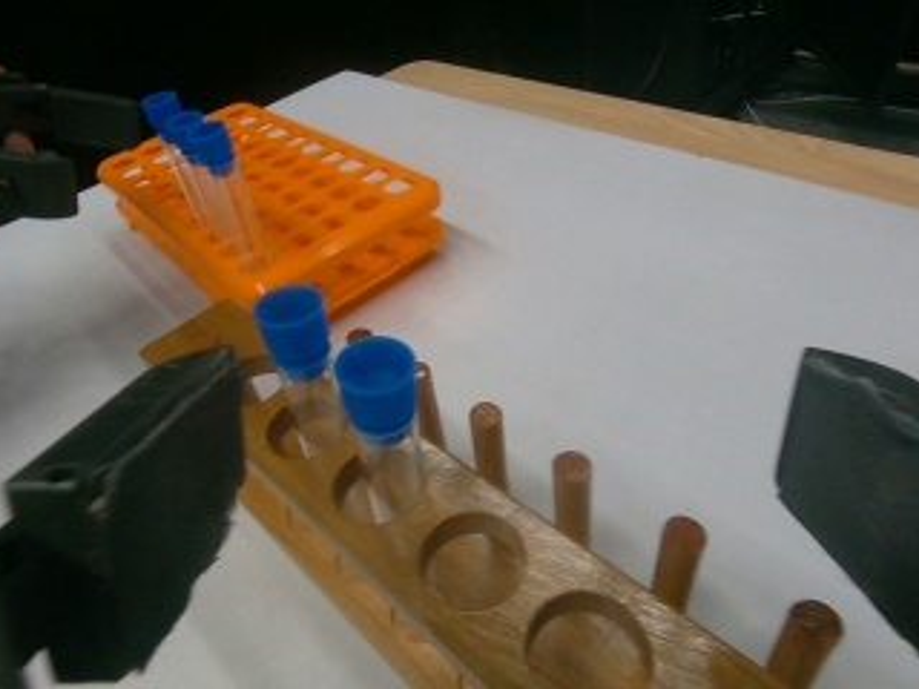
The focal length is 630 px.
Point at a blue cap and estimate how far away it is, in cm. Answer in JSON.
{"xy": [374, 366], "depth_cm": 12.6}
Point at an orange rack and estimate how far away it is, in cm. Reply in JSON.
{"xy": [351, 228], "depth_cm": 31.7}
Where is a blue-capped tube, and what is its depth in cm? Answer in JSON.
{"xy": [288, 308], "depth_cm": 14.5}
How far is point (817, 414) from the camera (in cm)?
7.8
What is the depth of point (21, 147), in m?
0.297
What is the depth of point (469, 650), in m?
0.119
